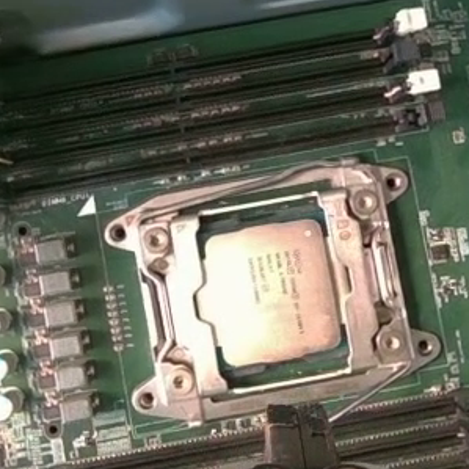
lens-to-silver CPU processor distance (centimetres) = 20.0
